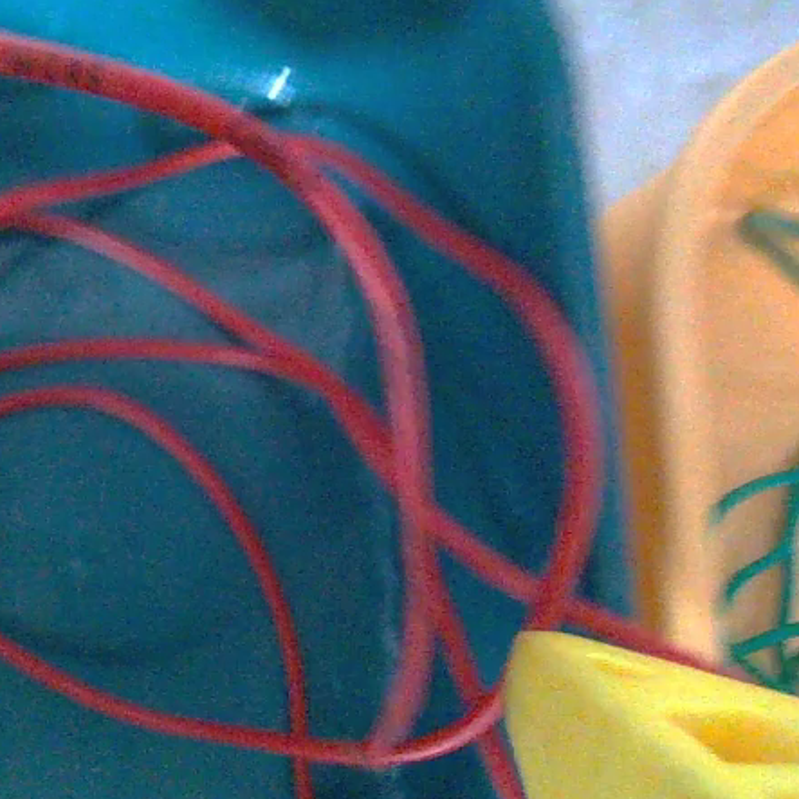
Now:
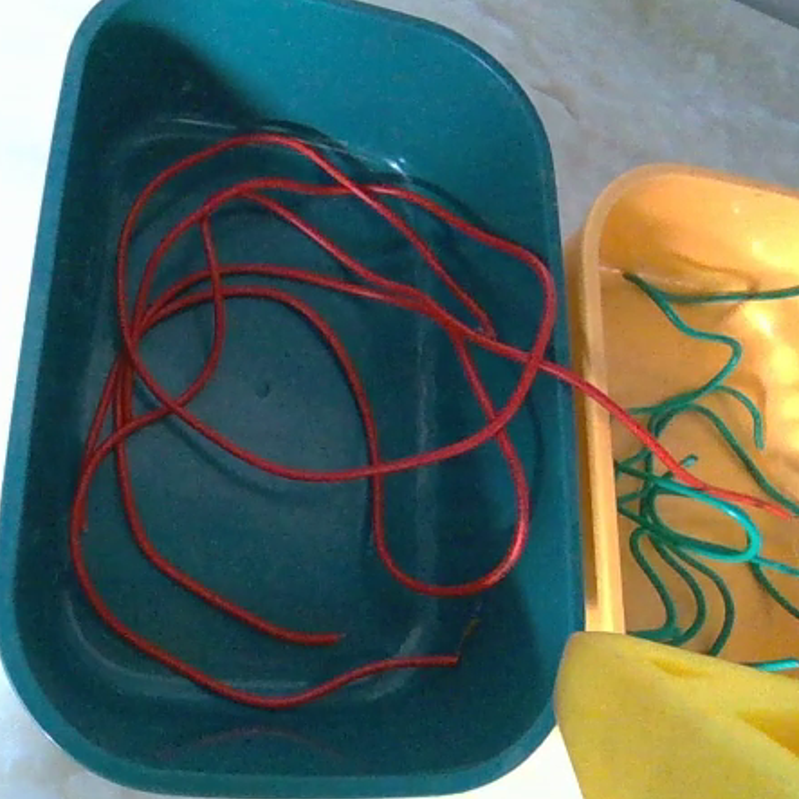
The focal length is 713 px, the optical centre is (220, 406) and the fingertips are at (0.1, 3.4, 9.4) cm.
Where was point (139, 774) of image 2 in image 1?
out of view
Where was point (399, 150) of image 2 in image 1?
[280, 62]
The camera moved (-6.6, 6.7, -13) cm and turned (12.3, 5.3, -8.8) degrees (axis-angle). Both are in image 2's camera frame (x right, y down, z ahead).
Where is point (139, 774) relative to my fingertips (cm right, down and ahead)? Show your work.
Same point in image 1: out of view, so can't triangulate
Depth ~ 16.4 cm
Right of the camera = (x - centre x) * depth / focal length = (139 - 220) * 16.4 / 713 = -1.9 cm
Down from the camera = (y - centre y) * depth / focal length = (774 - 406) * 16.4 / 713 = 8.5 cm
From the fingertips = (right, down, depth) - fingertips = (-1.9, 8.5, 16.4) - (0.1, 3.4, 9.4) = (-2.0, 5.1, 7.0) cm
If I closed now, would that point be between the fingertips? no
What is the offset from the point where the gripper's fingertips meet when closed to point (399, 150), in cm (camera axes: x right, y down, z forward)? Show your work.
Same point in image 1: (280, 62)
Lens distortion: small
With the camera's turn undone = (280, 62) rotated by (-12.3, -5.3, 8.8) degrees = (249, 243)
Shift in x = 249 - 399 = -150 px
Pixels from centre = 249 - 220 = 29 px
Depth = (focal length * move right - pixels from centre * move ahead) / shift = (713 * (-6.6) - 29 * (-13)) / (-150) = (-4705.8 - (-377)) / (-150) = -4328.8 / (-150) = 28.9 cm
Right of the camera = (x - centre x) * depth / focal length = (399 - 220) * 28.9 / 713 = 7.3 cm
Down from the camera = (y - centre y) * depth / focal length = (150 - 406) * 28.9 / 713 = -10.4 cm
From the fingertips = (right, down, depth) - fingertips = (7.3, -10.4, 28.9) - (0.1, 3.4, 9.4) = (7.2, -13.8, 19.5) cm
If I closed now, would that point be between the fingertips? no
